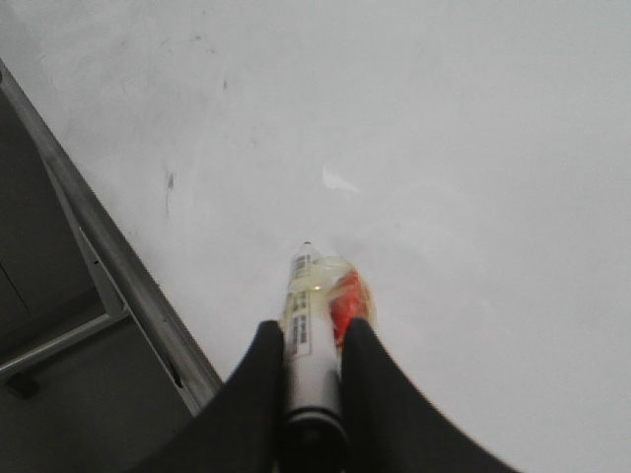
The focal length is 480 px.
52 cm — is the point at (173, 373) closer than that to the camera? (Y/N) Y
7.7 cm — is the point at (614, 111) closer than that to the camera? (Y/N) N
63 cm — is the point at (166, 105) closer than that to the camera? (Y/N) Y
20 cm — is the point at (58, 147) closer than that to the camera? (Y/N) N
